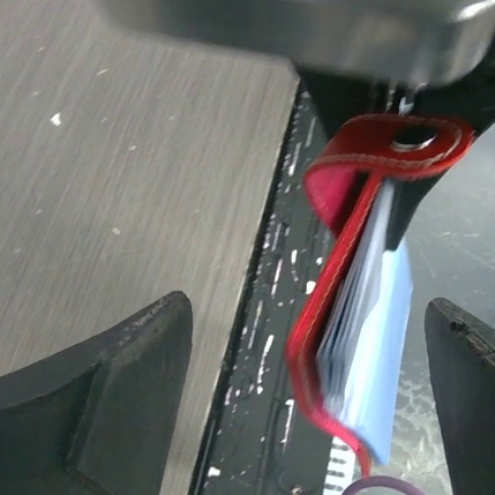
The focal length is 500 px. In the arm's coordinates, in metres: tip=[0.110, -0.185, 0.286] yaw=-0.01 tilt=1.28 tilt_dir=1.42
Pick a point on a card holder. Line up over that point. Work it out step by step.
Card holder: pixel (388, 154)
Going straight down, the gripper lands at: (306, 306)
Gap right in the image ≈ -0.005 m (as if seen from straight overhead; perspective puts the point's pixel right of the landing spot)
Gap up in the image ≈ 0.020 m
Image right, in the arm's axes = (cos(yaw), sin(yaw)) = (cos(-0.01), sin(-0.01)) = (1.000, -0.010)
Image up, in the arm's axes = (-sin(yaw), cos(yaw)) = (0.010, 1.000)
Move = gap right * image right + gap up * image up = -0.005 * (1.000, -0.010) + 0.020 * (0.010, 1.000) = (-0.005, 0.020) m
Goal = tip + move = (0.110, -0.185) + (-0.005, 0.020) = (0.105, -0.165) m
Length of the move = sqrt((-0.005)^2 + 0.020^2) = 0.021 m
Lined up before the move (within 0.02 m)? 0.021 >= 0.02, so no
